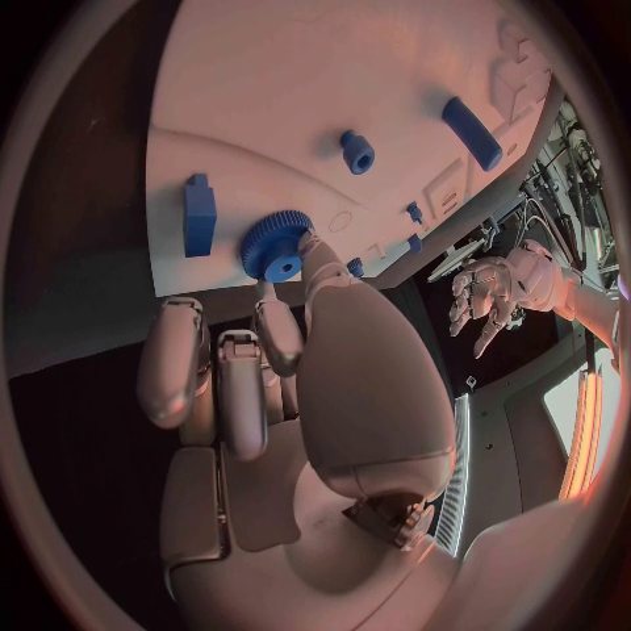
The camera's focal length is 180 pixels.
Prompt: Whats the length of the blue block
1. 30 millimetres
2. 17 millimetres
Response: 1

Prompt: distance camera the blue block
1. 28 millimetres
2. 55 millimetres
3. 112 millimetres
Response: 2

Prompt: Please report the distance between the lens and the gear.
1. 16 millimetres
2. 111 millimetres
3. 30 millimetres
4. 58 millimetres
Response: 2

